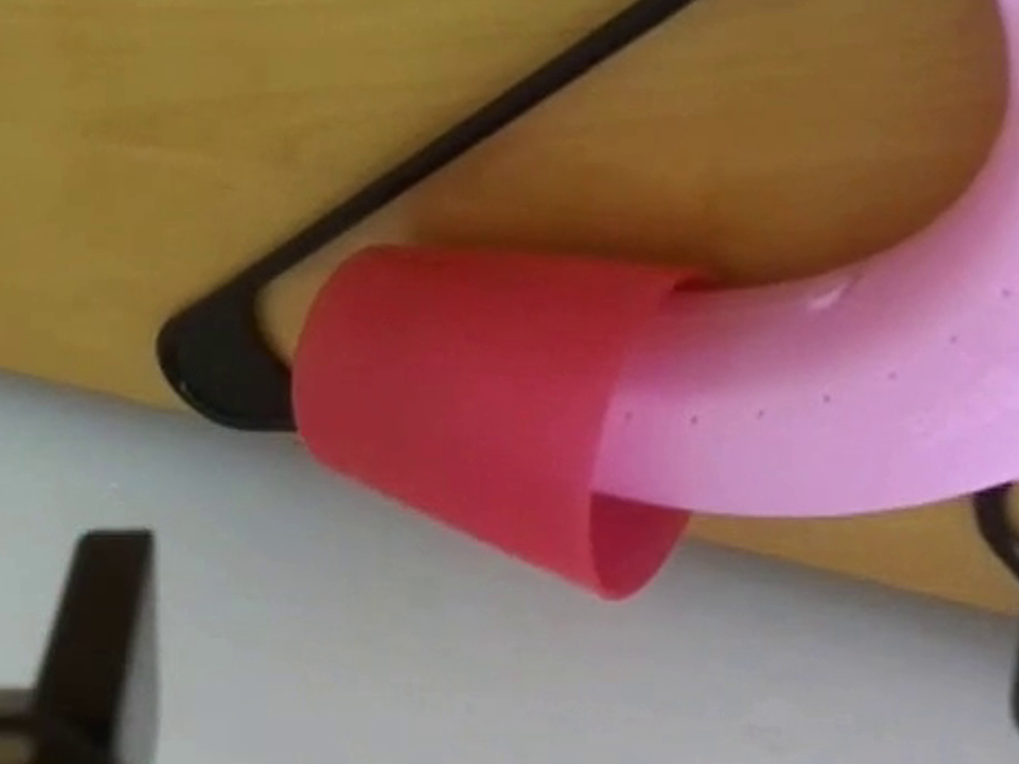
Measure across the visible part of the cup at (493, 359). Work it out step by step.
Real span ≈ 6.6 cm
Opposite edges: (486, 542), (498, 251)
Span in pixels = √((498 - 486)² + (542 - 251)²) = 291 px
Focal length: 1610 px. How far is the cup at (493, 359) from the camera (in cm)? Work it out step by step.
Depth = focal length × real span / span in pixels = 1610 × 6.6 / 291 = 36.5 cm
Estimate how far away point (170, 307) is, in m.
0.469
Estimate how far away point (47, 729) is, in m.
0.117
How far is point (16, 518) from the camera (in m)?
0.498
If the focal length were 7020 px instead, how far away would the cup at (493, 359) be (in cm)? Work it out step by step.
Depth = focal length × real span / span in pixels = 7020 × 6.6 / 291 = 159.2 cm
